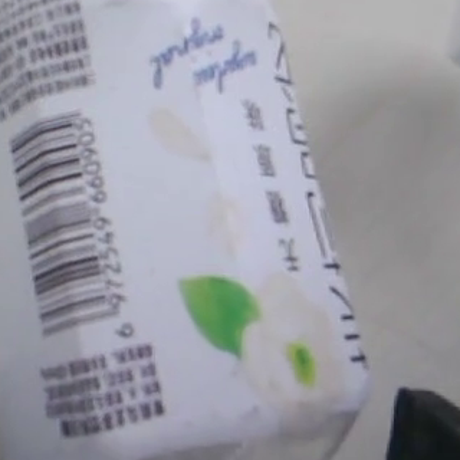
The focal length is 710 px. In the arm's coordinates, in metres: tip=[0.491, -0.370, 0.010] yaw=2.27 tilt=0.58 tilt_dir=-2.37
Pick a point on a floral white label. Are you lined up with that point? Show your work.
Floral white label: at (157, 223)
Going straight down, the gripper lands at: (163, 436)
Offset right in the image ≈ 0.000 m
Offset up in the image ≈ 0.031 m
Image right, in the arm's axes = (cos(yaw), sin(yaw)) = (cos(2.27), sin(2.27)) = (-0.644, 0.765)
Image up, in the arm's axes = (-sin(yaw), cos(yaw)) = (-0.765, -0.644)
Move = offset right · image right + offset up · image up = 0.000 · (-0.644, 0.765) + 0.031 · (-0.765, -0.644) = (-0.024, -0.020) m
Goal = tip + move = (0.491, -0.370) + (-0.024, -0.020) = (0.467, -0.390) m
Length of the move = √((-0.024)² + (-0.020)²) = 0.031 m
Lined up (within 0.02 m)? 0.031 ≥ 0.02, so no
